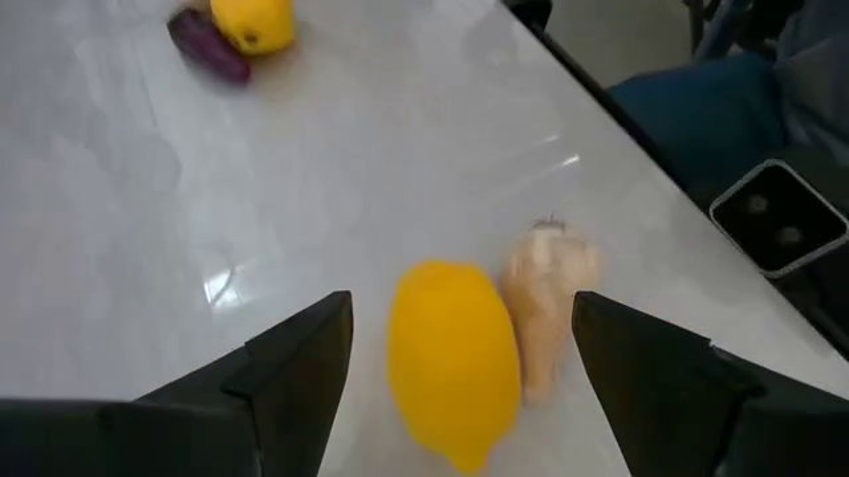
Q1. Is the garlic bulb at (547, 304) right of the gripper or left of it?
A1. right

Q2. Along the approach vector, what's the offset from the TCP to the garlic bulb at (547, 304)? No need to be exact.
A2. ~4 centimeters

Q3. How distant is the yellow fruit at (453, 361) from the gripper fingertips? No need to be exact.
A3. ~2 centimeters

